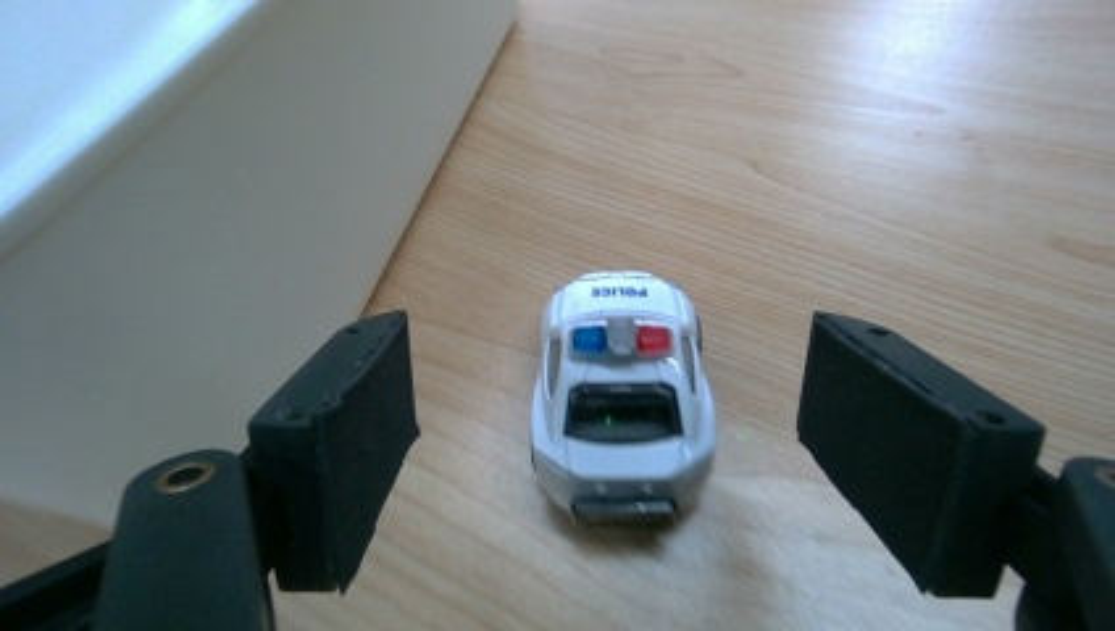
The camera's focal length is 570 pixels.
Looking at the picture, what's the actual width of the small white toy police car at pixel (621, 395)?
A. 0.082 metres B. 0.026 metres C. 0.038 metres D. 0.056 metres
C
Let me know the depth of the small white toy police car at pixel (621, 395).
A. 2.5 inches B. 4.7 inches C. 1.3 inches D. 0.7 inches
B
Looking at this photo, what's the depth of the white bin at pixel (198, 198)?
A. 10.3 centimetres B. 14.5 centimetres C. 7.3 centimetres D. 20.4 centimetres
A
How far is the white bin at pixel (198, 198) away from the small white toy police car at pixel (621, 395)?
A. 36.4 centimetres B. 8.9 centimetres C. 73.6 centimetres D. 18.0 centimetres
B
